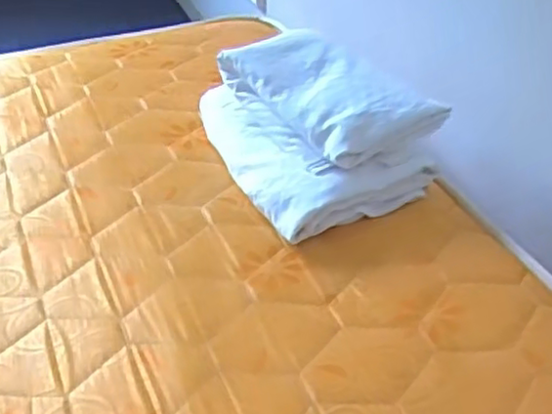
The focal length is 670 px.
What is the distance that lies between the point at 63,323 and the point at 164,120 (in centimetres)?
41.9

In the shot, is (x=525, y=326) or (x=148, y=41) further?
(x=148, y=41)

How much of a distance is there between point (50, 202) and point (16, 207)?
1.75 inches

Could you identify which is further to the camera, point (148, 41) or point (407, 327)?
point (148, 41)

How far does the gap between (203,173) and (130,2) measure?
150.8 centimetres

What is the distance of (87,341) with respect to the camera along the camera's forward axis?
0.74m

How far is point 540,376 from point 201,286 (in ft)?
1.29

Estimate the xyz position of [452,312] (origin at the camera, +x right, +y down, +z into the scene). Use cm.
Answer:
(20.4, 12.2, 76.8)

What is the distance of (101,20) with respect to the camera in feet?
7.66

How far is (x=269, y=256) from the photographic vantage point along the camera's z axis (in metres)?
0.85

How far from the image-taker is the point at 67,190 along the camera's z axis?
3.111ft

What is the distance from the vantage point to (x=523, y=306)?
30.26 inches

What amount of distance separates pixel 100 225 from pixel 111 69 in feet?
1.36

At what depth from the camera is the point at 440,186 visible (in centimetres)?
95.4

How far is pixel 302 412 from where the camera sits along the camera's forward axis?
0.67m

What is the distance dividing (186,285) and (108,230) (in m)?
0.15

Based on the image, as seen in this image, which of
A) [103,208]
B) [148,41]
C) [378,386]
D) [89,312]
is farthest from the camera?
[148,41]

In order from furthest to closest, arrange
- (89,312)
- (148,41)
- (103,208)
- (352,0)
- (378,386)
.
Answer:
(352,0)
(148,41)
(103,208)
(89,312)
(378,386)

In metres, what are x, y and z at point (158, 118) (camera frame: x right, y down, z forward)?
(-0.188, -0.142, 1.083)

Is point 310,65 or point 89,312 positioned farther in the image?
point 310,65

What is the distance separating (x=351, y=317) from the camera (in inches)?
30.38

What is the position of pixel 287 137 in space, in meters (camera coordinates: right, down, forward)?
(0.016, -0.095, 0.918)

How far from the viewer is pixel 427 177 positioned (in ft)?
3.09
